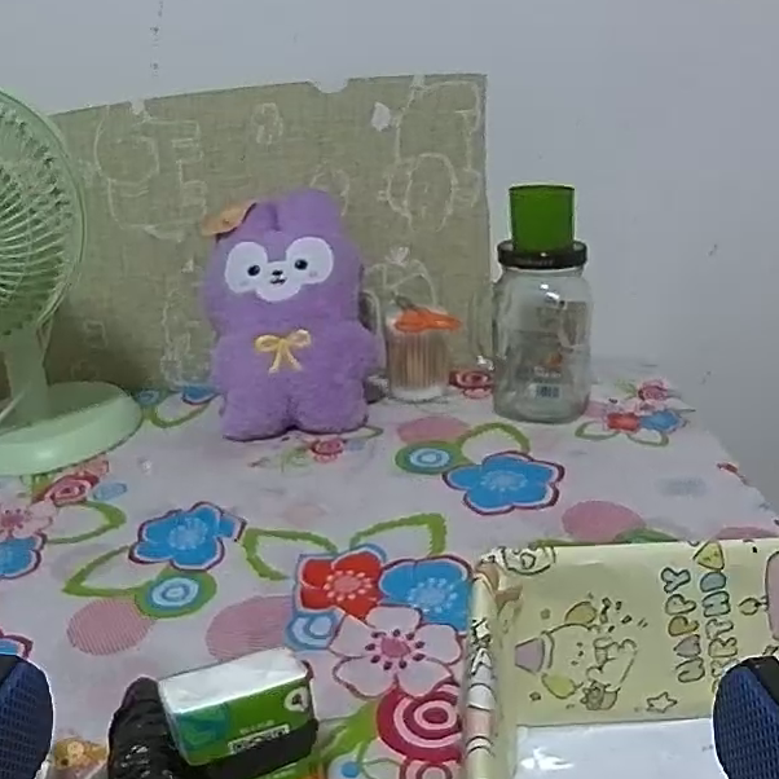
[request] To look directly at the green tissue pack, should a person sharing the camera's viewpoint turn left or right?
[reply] Left.
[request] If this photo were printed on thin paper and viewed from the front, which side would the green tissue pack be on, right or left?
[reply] Left.
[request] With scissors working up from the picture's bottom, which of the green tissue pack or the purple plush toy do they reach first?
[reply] The green tissue pack.
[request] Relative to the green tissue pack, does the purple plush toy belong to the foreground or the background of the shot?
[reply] The background.
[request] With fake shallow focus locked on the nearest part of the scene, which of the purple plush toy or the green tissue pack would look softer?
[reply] The purple plush toy.
